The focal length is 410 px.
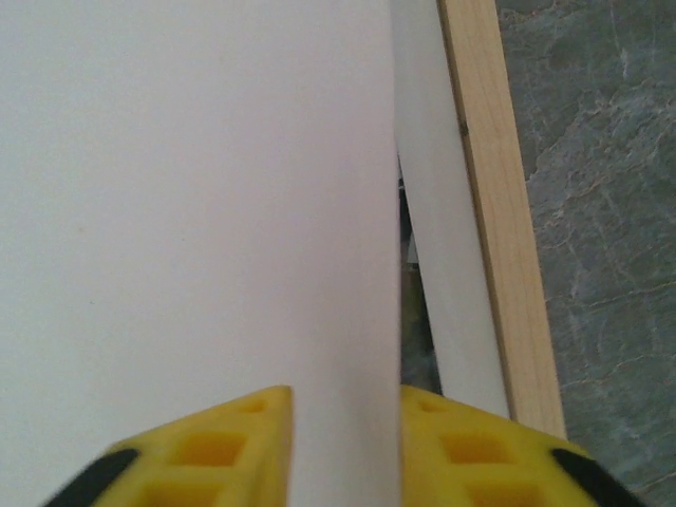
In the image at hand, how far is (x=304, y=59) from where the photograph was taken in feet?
0.580

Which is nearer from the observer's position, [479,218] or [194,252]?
[479,218]

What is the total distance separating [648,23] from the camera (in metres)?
0.172

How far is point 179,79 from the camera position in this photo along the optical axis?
17.9 centimetres

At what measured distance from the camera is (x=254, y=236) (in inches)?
7.18

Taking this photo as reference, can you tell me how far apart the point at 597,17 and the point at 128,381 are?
0.857 feet

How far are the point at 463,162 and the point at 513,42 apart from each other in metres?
0.055

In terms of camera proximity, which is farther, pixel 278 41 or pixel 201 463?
pixel 278 41

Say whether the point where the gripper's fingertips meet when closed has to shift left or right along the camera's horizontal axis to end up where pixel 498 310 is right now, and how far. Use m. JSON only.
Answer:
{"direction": "right", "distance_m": 0.060}

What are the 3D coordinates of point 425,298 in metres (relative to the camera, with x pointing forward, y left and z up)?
(0.176, -0.035, -0.021)

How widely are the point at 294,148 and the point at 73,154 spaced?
9.9cm

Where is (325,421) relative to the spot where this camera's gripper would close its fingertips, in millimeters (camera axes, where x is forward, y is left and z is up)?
(92, 8, -42)

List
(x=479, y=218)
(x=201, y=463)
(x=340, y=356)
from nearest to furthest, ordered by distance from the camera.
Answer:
1. (x=201, y=463)
2. (x=479, y=218)
3. (x=340, y=356)

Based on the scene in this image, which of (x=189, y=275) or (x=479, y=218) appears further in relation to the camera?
(x=189, y=275)

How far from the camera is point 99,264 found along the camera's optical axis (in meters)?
0.187

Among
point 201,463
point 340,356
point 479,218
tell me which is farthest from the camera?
point 340,356

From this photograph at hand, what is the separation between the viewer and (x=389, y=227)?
0.179m

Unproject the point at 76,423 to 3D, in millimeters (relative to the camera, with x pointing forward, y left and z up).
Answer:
(192, 125, -81)

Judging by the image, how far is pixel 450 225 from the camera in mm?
176

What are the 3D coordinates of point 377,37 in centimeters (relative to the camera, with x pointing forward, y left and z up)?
(17.5, -1.5, 9.0)

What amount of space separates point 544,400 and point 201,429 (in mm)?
140

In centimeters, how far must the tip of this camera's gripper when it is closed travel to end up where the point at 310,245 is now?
9.7

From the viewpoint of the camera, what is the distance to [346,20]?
17.4cm

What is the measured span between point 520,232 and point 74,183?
19.1 centimetres

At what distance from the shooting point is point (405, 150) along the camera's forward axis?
0.585ft

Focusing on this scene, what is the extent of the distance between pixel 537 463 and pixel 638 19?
0.195 m

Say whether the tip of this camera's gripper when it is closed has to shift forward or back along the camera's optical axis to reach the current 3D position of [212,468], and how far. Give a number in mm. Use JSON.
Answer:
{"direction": "back", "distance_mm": 33}
